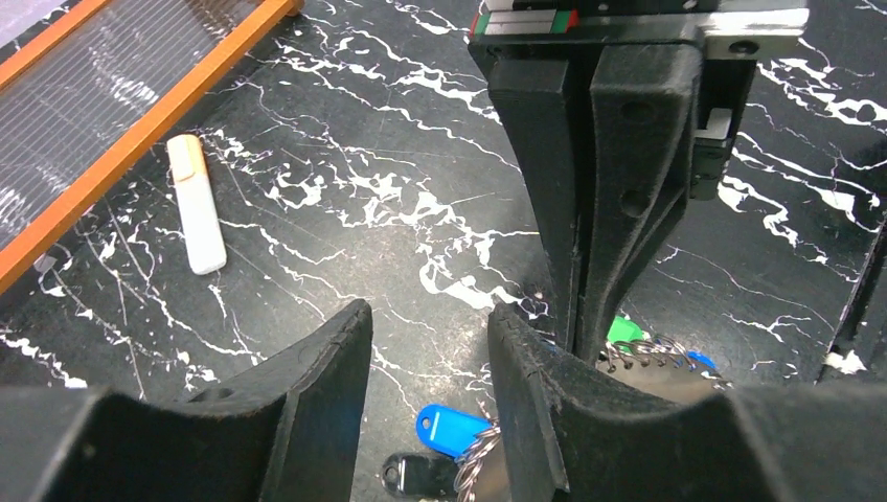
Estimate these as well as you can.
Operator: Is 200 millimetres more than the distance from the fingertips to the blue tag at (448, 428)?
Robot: Yep
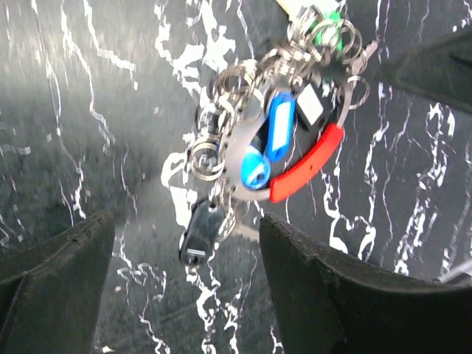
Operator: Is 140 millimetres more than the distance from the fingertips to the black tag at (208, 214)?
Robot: Yep
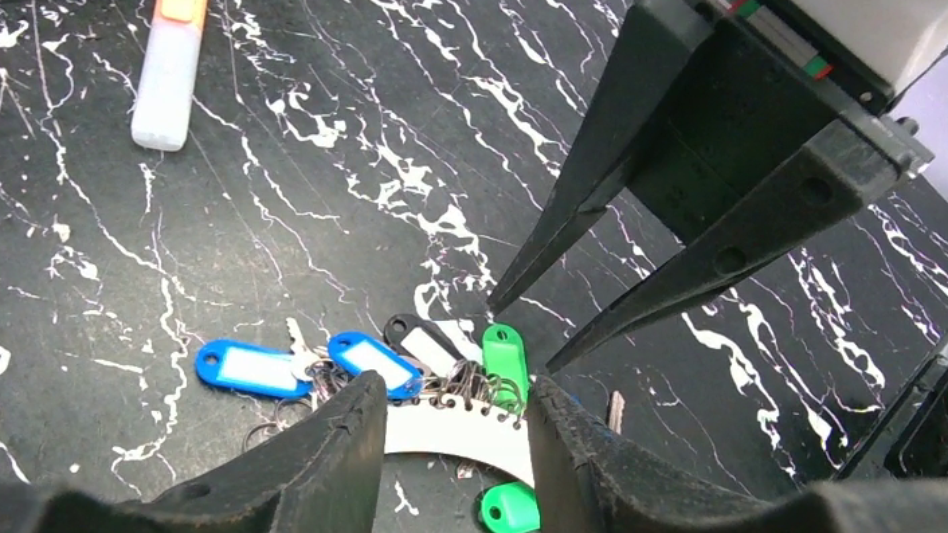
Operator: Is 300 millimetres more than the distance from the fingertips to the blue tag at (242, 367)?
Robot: Yep
